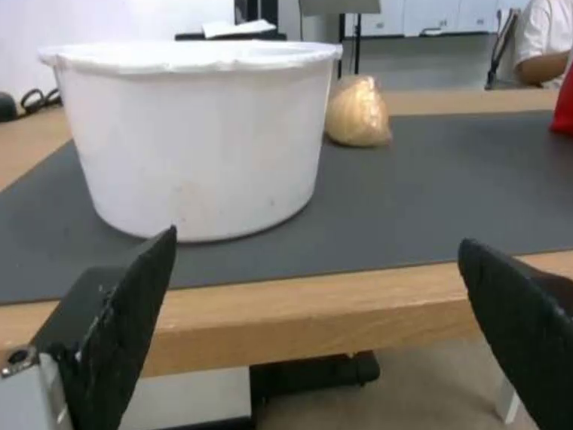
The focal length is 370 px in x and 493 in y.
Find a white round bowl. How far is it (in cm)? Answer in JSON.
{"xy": [189, 136], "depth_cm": 22.5}
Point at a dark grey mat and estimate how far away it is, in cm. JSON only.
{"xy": [454, 188], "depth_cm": 35.3}
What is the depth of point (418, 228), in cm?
28.8
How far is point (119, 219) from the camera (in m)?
0.263
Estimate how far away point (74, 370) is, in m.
0.078
